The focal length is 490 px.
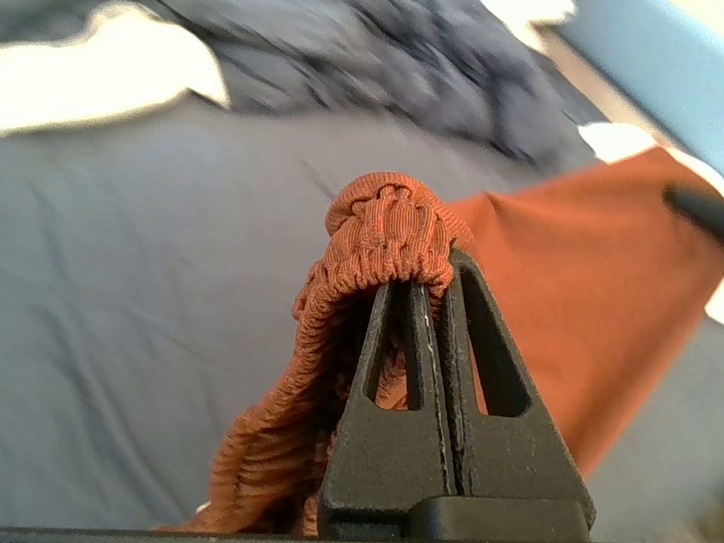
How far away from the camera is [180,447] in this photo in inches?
19.19

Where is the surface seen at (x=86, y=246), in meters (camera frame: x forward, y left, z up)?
(0.609, 0.333, 0.030)

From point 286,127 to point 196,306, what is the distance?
0.433 m

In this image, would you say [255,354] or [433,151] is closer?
[255,354]

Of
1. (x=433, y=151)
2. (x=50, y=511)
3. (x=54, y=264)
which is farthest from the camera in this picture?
(x=433, y=151)

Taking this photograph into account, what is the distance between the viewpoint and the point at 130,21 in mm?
766

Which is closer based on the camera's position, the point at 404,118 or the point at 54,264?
the point at 54,264

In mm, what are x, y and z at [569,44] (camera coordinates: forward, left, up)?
(1682, -724, 792)

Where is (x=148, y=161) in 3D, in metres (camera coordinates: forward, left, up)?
(0.733, 0.310, 0.161)

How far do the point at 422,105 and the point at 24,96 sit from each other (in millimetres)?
729

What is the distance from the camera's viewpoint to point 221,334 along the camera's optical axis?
1.941 ft

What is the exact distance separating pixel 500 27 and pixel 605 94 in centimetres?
71.7

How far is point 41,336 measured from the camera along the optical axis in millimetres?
520

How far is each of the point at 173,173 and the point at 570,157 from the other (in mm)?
969

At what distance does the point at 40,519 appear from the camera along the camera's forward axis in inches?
16.39

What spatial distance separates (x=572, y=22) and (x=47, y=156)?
165.7 centimetres

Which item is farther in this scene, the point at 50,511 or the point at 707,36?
the point at 707,36

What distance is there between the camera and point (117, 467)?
45.9 centimetres

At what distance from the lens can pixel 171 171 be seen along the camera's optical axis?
28.99 inches

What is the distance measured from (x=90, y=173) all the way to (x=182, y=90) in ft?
0.770

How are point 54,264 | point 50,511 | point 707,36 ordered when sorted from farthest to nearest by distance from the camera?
1. point 707,36
2. point 54,264
3. point 50,511

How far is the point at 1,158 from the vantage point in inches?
25.50

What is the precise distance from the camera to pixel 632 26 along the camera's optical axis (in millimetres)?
1512
